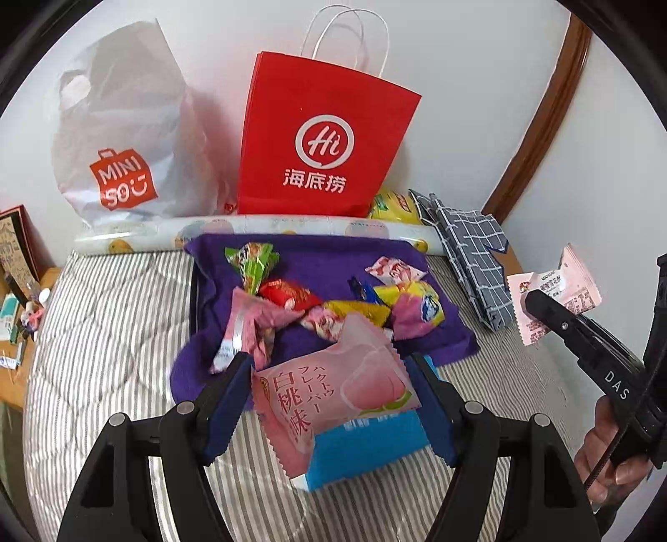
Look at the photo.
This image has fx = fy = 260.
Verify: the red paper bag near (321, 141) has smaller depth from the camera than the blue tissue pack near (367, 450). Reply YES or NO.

NO

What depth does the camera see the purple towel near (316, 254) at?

approx. 0.371 meters

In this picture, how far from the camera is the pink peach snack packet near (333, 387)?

approx. 0.092 meters

